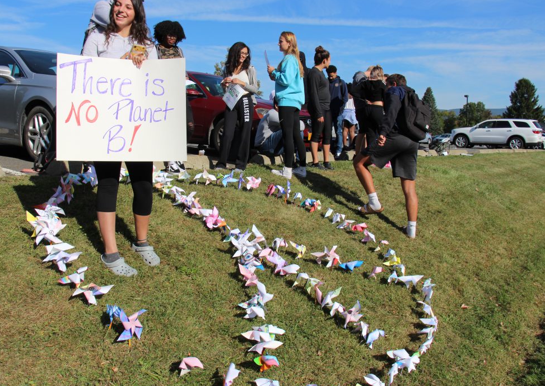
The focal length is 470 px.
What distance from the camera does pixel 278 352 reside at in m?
3.10

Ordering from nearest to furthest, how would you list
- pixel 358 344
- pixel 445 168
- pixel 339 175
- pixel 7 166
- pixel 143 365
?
1. pixel 143 365
2. pixel 358 344
3. pixel 7 166
4. pixel 339 175
5. pixel 445 168

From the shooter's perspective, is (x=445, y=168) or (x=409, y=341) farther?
(x=445, y=168)

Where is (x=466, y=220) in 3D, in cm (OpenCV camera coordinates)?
(272, 38, 662)

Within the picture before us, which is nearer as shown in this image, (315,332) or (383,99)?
(315,332)

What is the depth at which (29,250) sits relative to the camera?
369cm

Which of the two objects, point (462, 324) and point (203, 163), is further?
point (203, 163)

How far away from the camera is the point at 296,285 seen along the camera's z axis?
3869 mm

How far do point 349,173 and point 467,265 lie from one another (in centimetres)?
308

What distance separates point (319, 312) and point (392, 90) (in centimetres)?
307

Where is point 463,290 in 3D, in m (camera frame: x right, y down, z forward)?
(1.84, 0.94, 4.55)

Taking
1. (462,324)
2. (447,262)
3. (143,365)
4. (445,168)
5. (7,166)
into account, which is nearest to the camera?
(143,365)

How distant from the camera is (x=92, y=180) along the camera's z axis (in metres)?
5.00

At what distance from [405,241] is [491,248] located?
1.30 m

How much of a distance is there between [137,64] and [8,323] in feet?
6.19

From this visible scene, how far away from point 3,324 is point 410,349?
8.92 feet

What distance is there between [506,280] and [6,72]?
6484 millimetres

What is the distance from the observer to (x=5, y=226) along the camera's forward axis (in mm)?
3927

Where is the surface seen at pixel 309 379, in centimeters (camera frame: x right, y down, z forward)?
(23, 115, 294)

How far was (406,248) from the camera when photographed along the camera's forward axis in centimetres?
521

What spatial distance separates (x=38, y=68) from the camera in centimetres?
653

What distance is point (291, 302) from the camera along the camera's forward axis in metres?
3.65

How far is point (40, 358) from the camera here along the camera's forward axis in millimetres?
2720
